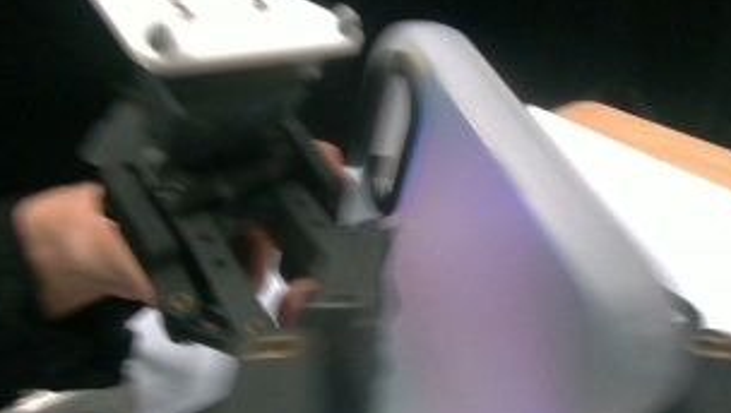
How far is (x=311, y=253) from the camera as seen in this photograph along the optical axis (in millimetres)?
187

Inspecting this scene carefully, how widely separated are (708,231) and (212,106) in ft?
1.293

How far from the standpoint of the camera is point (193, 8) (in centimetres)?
15.4

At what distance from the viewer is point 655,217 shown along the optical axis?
41.9cm

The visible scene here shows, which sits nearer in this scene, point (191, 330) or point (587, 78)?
point (191, 330)

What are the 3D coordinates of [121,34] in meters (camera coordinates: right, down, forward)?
(-0.062, -0.044, 0.142)

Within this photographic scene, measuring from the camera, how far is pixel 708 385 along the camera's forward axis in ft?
0.209

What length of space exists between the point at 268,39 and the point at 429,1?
3.631ft

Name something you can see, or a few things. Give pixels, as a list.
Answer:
- case (503, 308)

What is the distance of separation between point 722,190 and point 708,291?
14.0 centimetres

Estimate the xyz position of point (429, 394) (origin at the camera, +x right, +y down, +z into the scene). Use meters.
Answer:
(0.016, 0.046, 0.125)

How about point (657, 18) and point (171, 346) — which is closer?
point (171, 346)

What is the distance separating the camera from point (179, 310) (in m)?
0.157

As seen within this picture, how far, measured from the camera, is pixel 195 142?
0.176 meters

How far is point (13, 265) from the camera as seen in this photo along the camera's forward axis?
0.257 m

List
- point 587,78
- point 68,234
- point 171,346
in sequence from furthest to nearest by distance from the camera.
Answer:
1. point 587,78
2. point 171,346
3. point 68,234

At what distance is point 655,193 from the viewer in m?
0.449

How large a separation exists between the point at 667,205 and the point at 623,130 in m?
0.191
